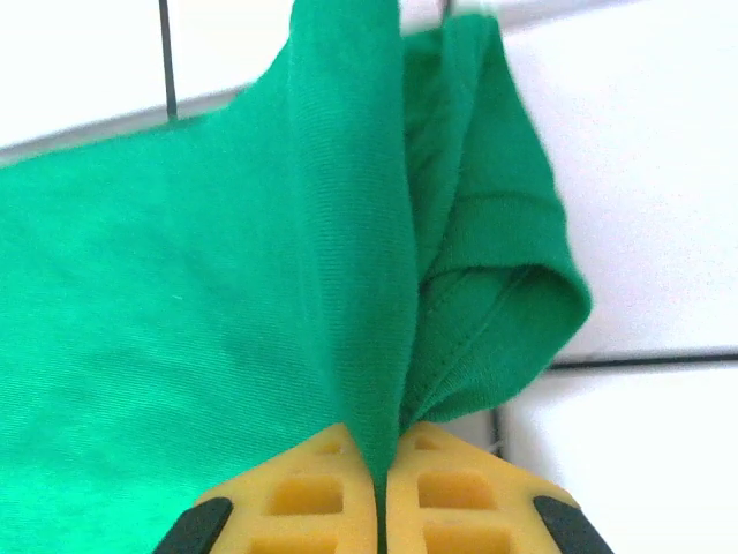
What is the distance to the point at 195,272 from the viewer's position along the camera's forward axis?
15.3 cm

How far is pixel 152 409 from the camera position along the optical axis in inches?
6.02

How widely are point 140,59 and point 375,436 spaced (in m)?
0.165

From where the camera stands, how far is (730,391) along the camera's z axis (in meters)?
0.117

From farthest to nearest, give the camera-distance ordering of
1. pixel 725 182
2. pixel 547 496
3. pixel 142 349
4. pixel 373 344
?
pixel 142 349
pixel 725 182
pixel 373 344
pixel 547 496

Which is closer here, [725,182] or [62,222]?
[725,182]

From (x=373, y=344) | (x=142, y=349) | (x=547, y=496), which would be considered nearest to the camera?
(x=547, y=496)

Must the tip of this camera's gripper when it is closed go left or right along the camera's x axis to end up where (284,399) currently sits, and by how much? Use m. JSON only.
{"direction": "left", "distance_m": 0.028}

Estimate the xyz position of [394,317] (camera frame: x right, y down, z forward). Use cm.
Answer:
(0.5, 0.7, 8.9)

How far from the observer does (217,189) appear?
0.149m

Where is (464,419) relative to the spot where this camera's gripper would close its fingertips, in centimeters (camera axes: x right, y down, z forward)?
(2.6, 0.6, 4.1)

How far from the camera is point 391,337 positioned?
87mm

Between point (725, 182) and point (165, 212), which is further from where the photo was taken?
point (165, 212)

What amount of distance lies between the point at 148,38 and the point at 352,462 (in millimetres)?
170

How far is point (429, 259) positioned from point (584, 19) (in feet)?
0.280

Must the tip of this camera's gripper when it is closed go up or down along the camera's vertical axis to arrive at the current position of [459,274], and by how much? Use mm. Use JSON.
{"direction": "up", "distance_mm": 36}

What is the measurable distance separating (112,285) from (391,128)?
121 millimetres

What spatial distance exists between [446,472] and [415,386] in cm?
2.6

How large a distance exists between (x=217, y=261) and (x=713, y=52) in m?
0.153

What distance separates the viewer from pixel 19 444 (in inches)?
6.52

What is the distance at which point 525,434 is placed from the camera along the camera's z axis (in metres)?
0.130

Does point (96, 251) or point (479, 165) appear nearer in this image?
point (479, 165)

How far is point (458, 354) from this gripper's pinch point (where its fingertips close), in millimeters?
26

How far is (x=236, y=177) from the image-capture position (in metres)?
0.146

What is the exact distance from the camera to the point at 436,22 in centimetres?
13.8

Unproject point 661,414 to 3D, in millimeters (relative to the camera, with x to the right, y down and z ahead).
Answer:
(78, 36, 121)

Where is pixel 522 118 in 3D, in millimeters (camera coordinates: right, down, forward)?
(45, -48, 132)
